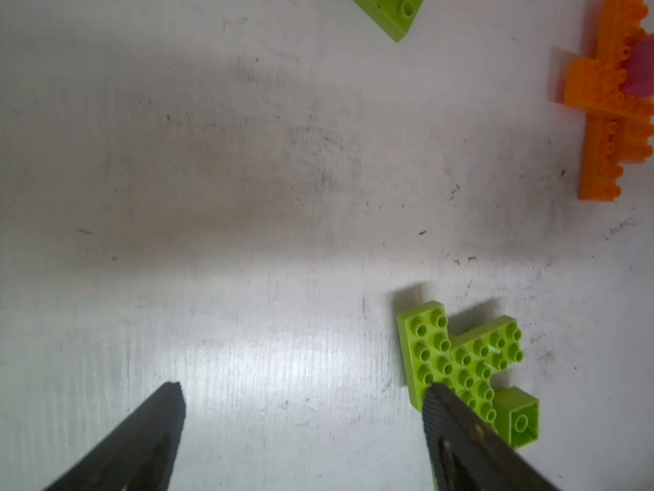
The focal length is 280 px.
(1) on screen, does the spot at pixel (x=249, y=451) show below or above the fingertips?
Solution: below
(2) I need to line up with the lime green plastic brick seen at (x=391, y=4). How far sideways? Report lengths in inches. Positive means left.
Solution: -2.0
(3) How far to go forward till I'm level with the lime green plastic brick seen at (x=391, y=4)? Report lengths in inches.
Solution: 5.7
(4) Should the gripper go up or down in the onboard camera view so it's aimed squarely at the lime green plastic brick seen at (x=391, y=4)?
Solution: up
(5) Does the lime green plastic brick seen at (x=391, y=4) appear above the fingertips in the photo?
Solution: yes
